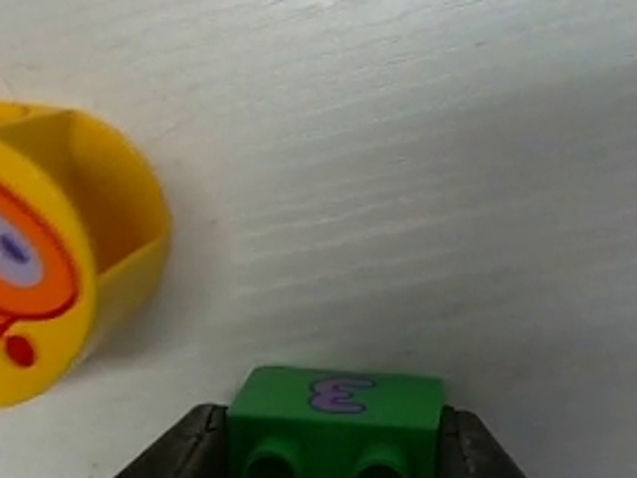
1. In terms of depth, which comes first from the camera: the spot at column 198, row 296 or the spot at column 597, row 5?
spot at column 597, row 5
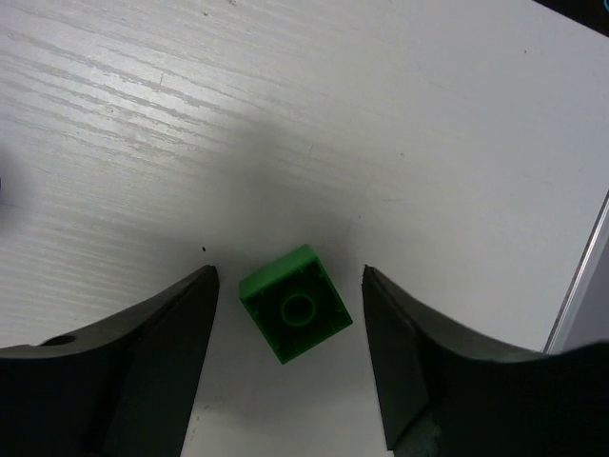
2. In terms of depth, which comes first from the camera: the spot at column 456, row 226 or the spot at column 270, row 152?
spot at column 270, row 152
